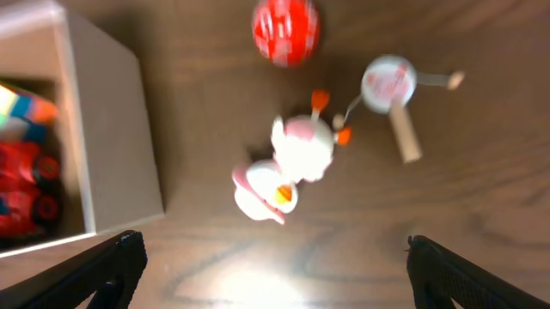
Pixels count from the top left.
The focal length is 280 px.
If a spotlight sweeping sideways lit the red ball first and then the wooden handle, which way was it moving, right or left?
Answer:
right
Would the wooden handle have to shift right in the image to move horizontally toward the red ball?
Answer:
no
